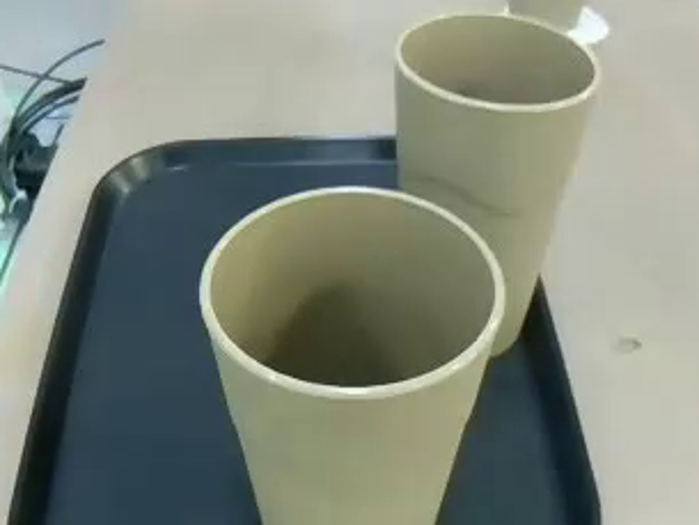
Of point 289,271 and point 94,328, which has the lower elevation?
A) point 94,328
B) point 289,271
A
